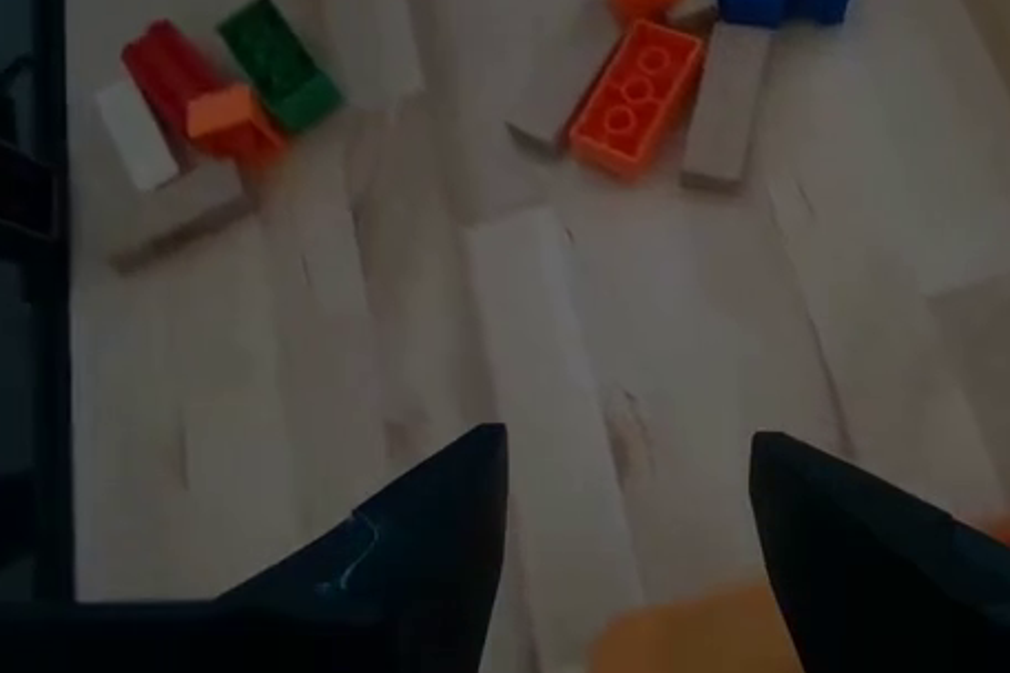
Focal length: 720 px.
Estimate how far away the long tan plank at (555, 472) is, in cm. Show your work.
True size ~ 18.0 cm
Edge pixels: (500, 217), (591, 639)
Apparent size = sqrt((591 - 500)**2 + (639 - 217)**2) = 432 px
Depth = focal length * true size / apparent size = 720 * 18.0 / 432 = 30.0 cm
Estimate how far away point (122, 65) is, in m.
0.38
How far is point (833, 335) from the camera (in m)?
0.29
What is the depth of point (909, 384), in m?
0.28
